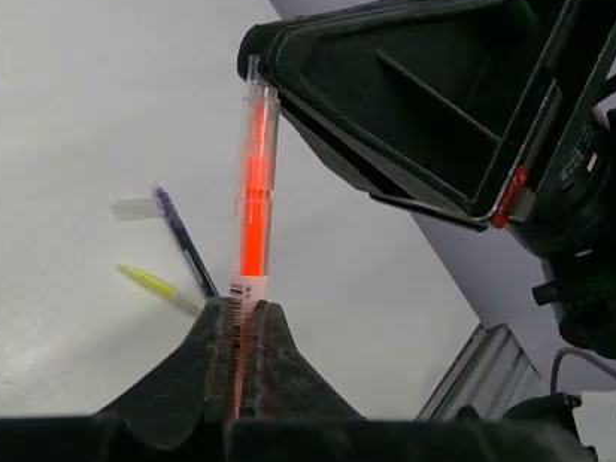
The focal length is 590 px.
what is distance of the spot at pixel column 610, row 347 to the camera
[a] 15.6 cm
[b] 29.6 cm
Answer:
b
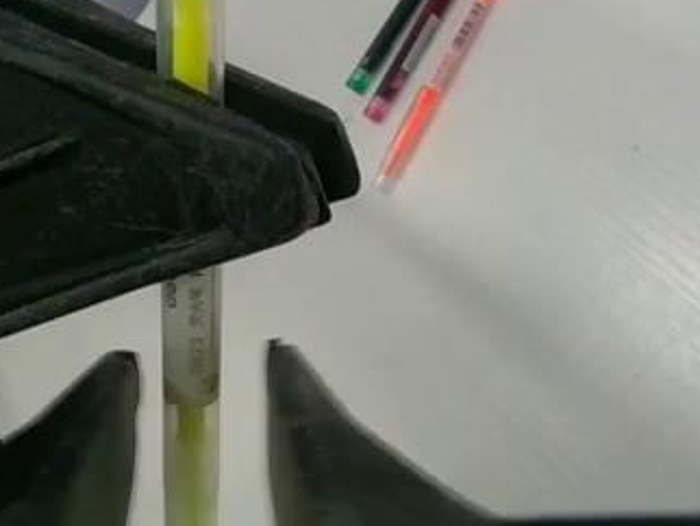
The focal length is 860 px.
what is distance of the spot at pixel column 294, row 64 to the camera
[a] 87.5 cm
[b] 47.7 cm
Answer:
b
